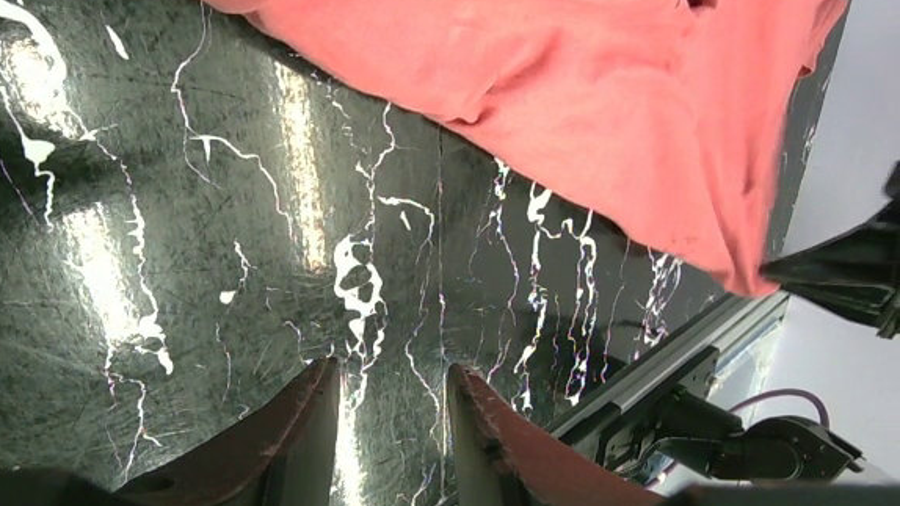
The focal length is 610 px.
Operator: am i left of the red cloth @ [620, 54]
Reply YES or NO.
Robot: YES
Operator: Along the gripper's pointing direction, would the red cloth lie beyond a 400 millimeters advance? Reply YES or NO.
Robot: NO
